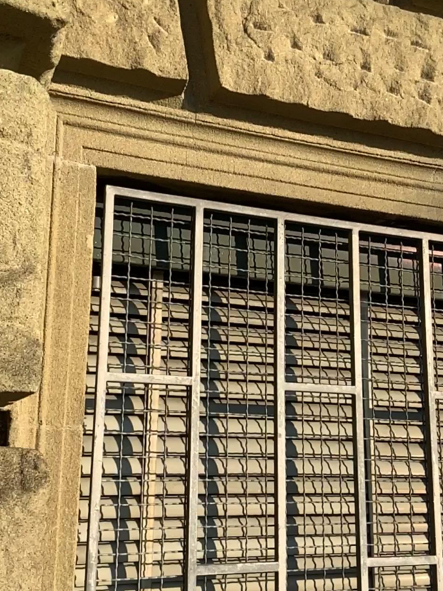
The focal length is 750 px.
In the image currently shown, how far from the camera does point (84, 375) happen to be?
4.78 feet

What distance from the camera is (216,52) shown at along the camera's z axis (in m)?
1.54

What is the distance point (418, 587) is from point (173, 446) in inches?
27.3

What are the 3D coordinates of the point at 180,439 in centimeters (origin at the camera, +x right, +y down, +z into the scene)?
(-9, 31, 160)

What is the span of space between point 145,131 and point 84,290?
0.35m

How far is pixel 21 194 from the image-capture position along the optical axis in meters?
0.99

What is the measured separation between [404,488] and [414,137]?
831 mm

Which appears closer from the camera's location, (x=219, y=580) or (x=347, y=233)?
(x=219, y=580)

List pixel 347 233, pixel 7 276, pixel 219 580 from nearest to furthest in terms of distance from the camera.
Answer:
pixel 7 276 → pixel 219 580 → pixel 347 233

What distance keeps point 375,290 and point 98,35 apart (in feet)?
3.20

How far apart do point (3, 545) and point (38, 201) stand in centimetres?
43

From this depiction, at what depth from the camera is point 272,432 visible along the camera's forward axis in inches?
62.7

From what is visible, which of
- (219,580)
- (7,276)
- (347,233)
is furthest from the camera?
(347,233)

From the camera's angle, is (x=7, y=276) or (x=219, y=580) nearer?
(x=7, y=276)

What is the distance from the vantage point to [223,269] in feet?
5.43

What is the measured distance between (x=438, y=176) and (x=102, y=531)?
1.11 meters

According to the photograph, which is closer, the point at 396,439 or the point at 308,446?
the point at 308,446

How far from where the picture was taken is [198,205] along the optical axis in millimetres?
1596

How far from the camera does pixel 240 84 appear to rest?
1.55 meters

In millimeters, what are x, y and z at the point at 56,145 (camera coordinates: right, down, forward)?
(-313, -285, 1430)

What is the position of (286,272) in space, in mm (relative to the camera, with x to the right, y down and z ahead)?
(147, -51, 1682)

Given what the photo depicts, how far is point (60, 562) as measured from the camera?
131 cm

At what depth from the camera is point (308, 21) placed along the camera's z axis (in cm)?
164
